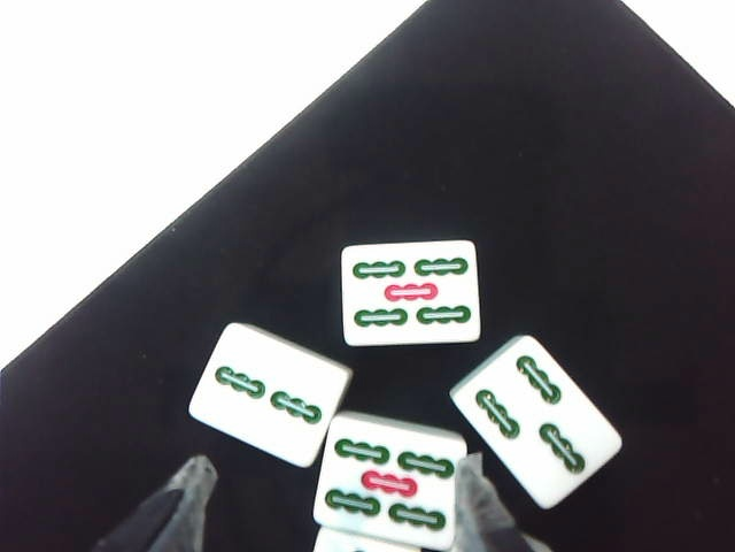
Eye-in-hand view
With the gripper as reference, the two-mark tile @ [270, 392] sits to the left.
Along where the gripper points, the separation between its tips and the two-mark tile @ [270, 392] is 0.063 metres.
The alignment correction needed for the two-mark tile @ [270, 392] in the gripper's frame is 0.025 metres left and 0.034 metres down.
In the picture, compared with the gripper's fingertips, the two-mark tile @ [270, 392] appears higher.
